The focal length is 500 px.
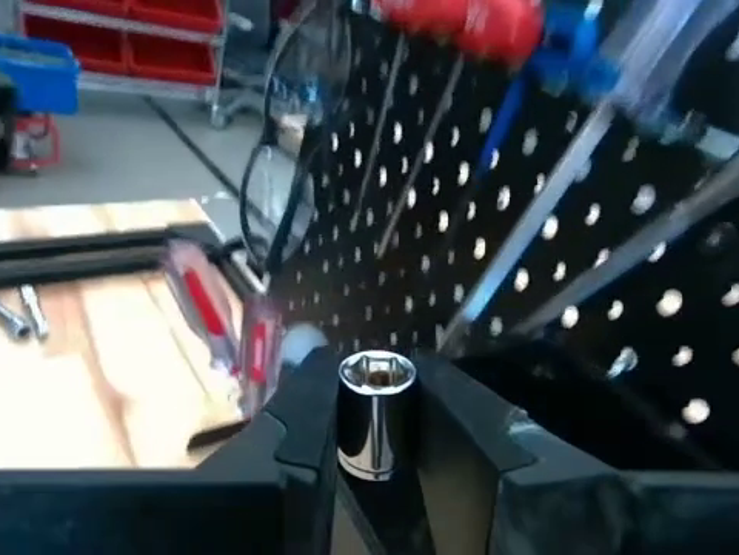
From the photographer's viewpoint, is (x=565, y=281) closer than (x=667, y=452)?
No

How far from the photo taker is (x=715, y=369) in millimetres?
165

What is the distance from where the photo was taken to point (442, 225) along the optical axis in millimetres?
249

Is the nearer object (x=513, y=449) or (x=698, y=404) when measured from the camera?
(x=513, y=449)

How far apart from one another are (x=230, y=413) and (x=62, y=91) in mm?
2323

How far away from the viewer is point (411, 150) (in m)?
0.262

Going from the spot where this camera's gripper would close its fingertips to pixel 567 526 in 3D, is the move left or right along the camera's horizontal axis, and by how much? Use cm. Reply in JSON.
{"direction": "right", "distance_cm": 1.8}

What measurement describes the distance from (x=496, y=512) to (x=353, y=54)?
279 mm

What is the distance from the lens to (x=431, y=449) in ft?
0.281

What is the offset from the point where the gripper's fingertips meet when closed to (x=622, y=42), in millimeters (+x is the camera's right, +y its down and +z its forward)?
(70, -85, 36)

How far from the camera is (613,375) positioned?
187 millimetres

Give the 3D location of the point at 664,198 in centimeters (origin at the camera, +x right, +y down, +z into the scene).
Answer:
(9.6, -2.6, 17.1)

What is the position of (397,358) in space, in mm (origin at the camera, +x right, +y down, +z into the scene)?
(5, 16, 99)

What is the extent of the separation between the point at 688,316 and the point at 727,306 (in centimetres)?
1.1

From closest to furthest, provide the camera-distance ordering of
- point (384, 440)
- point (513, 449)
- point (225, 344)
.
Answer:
point (513, 449)
point (384, 440)
point (225, 344)

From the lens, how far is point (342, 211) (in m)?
0.312

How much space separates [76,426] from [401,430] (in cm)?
42.1

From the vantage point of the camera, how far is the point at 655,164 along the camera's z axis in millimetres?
172

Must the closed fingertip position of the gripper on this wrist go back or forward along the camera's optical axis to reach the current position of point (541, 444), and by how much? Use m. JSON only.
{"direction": "back", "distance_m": 0.042}

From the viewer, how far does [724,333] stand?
163mm

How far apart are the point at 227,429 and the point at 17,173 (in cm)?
245.8

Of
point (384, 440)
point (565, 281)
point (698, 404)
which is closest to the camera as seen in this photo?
point (384, 440)

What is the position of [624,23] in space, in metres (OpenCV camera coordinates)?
(0.071, -0.071, 0.146)

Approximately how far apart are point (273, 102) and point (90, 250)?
43.0 cm

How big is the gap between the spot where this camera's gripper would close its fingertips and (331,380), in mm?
25

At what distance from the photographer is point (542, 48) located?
0.167m

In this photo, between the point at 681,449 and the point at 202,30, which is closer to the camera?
the point at 681,449
